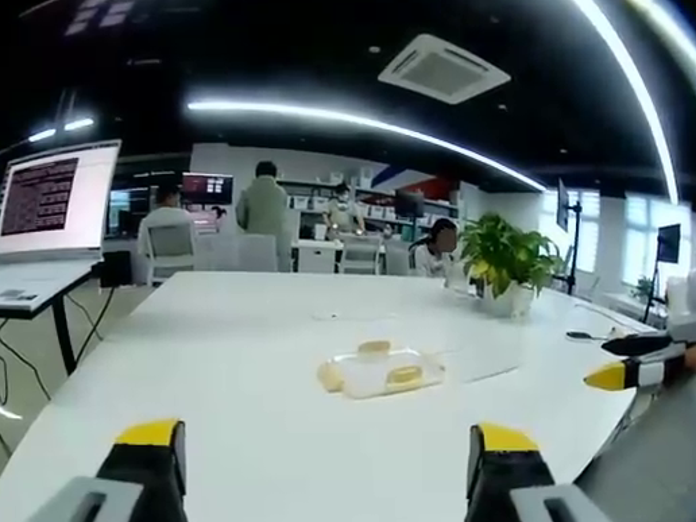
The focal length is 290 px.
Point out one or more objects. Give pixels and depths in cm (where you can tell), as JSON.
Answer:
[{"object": "stand", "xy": [64, 335]}, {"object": "clear plastic food container", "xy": [379, 372]}, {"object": "white table", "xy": [239, 406], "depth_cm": 29.2}]

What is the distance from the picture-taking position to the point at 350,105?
3.928 metres

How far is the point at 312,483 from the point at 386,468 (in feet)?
0.244

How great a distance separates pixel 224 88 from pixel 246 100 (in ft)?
1.410

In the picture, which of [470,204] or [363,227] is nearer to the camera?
[363,227]

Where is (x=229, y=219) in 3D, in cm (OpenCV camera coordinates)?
(-139.1, -52.4, 316.8)

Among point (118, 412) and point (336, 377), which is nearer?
point (118, 412)

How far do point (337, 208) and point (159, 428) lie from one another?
4833 mm

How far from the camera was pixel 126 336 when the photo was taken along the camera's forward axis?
0.411 meters

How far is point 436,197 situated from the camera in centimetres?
658.6

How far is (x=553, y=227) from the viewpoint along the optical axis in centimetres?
497.7

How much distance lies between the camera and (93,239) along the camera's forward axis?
372 millimetres

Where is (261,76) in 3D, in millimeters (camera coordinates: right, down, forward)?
(-1081, -2495, 3073)

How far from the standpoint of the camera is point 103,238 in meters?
0.384

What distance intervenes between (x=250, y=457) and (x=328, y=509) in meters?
0.094

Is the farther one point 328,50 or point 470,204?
point 470,204

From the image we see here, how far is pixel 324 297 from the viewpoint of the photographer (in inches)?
34.14

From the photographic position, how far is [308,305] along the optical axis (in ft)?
2.489
